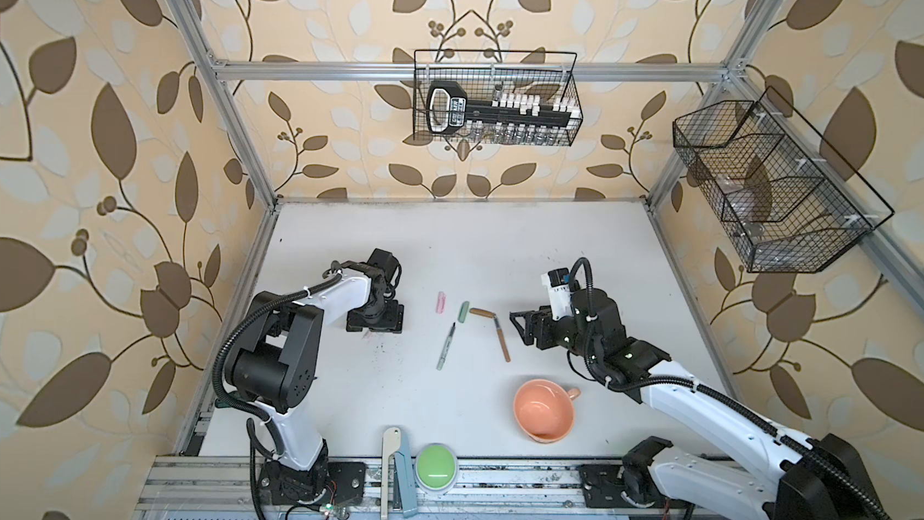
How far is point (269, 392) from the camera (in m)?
0.487
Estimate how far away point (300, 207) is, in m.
1.223
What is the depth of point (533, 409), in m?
0.834
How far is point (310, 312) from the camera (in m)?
0.513
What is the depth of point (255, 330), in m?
0.503
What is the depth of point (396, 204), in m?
1.219
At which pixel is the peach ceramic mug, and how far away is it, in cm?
(543, 409), 83.5 cm
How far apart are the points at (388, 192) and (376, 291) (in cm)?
58.2
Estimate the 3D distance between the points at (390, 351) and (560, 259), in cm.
51.2
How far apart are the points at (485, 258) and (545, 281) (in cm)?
32.7
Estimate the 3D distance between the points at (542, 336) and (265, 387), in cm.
46.6
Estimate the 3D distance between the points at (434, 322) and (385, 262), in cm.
26.4
